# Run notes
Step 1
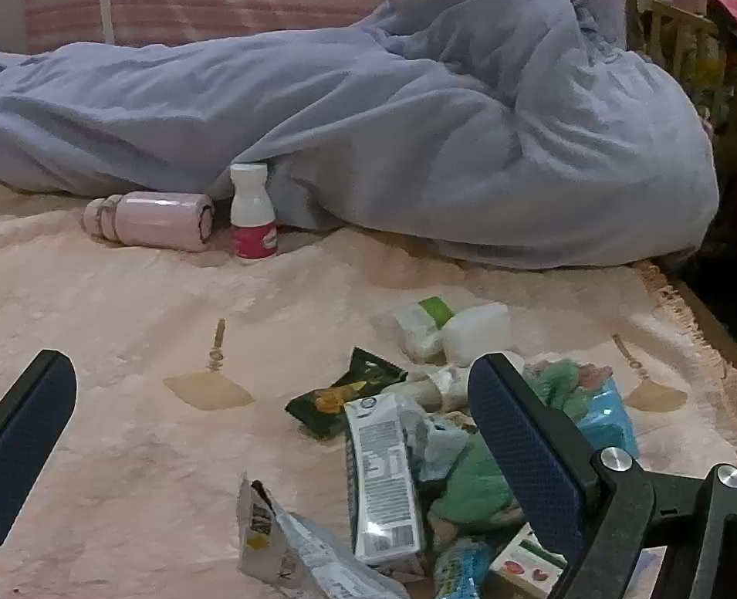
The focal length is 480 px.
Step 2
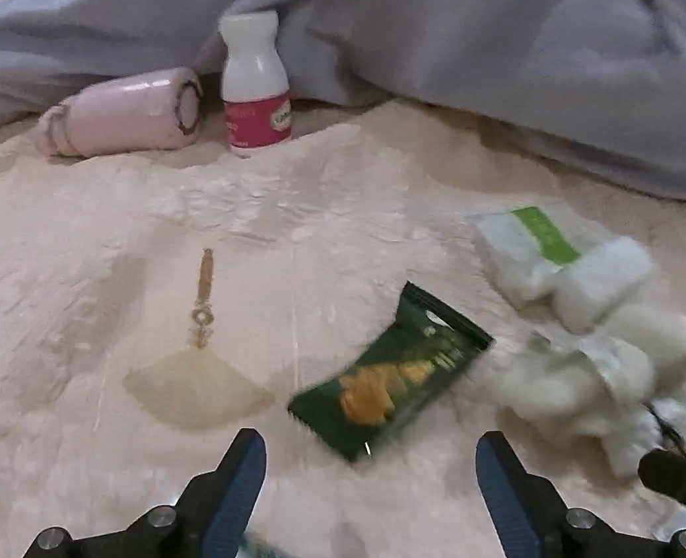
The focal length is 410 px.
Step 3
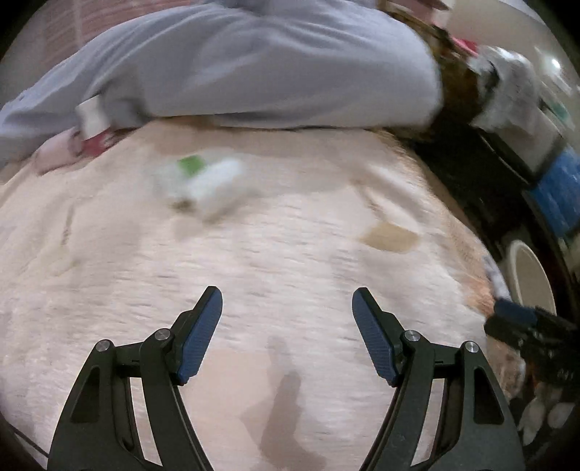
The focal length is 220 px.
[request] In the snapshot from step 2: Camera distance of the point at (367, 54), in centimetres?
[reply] 28.6
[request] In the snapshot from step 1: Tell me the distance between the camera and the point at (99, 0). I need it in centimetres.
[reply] 101.9
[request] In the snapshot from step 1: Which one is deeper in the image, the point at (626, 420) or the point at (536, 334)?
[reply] point at (536, 334)
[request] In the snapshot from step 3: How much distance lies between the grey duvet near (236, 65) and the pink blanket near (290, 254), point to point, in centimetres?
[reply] 21.7
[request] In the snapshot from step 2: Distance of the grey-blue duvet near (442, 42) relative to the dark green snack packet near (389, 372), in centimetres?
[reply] 22.6
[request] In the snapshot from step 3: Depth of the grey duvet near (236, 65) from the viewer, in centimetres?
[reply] 19.3
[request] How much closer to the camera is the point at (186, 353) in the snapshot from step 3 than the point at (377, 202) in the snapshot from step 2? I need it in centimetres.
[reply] 18.4
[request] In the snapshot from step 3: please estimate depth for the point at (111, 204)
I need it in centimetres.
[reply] 20.5
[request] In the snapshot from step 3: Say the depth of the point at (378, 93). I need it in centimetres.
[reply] 22.4
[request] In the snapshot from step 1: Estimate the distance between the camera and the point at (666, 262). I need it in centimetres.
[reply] 52.7
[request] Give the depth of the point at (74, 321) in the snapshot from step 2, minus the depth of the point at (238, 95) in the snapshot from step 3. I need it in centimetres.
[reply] -4.6
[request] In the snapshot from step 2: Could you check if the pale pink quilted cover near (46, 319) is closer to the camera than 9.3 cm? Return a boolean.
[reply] False
